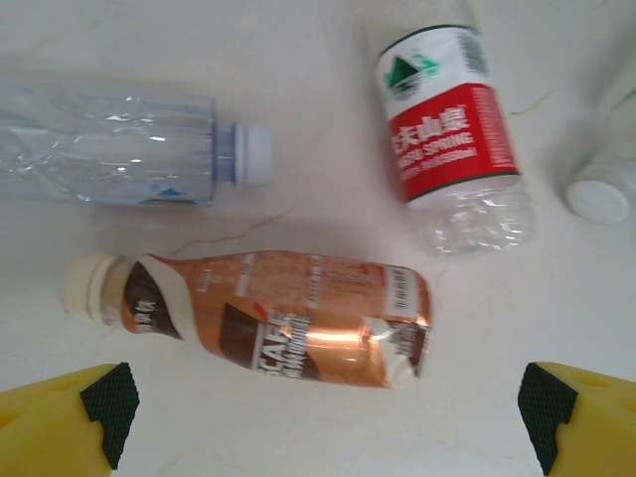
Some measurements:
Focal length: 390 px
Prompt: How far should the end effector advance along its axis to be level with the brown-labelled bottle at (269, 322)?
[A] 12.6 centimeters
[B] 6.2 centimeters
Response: B

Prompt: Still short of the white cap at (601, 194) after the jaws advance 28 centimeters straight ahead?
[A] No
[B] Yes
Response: A

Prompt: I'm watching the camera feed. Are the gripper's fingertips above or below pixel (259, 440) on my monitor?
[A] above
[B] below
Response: A

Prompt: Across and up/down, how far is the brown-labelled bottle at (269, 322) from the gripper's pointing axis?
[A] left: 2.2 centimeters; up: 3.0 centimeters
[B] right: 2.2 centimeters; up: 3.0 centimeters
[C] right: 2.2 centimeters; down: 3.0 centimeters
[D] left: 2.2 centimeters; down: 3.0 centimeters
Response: D

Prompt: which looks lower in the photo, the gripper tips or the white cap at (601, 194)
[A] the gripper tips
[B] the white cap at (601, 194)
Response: A

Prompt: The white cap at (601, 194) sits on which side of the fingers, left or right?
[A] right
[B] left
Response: A

